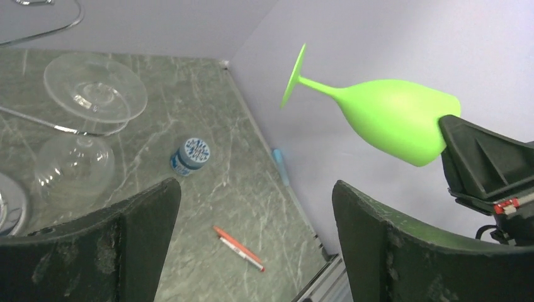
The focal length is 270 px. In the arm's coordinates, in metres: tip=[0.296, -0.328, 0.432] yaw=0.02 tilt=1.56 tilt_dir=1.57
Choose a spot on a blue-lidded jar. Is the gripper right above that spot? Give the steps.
Blue-lidded jar: at (189, 158)
Going straight down, the gripper lands at: (91, 295)
Gap right in the picture ≈ 0.078 m
Gap up in the picture ≈ 0.251 m
Picture right, in the arm's axes = (cos(yaw), sin(yaw)) = (cos(0.02), sin(0.02)) = (1.000, 0.020)
Picture up, in the arm's axes = (-sin(yaw), cos(yaw)) = (-0.020, 1.000)
Move = gap right × picture right + gap up × picture up = 0.078 × (1.000, 0.020) + 0.251 × (-0.020, 1.000) = (0.073, 0.253) m
Target = tip + move = (0.296, -0.328) + (0.073, 0.253) = (0.369, -0.075) m
Length of the move = √(0.073² + 0.253²) = 0.263 m
Lined up (within 0.02 m)? 0.263 ≥ 0.02, so no
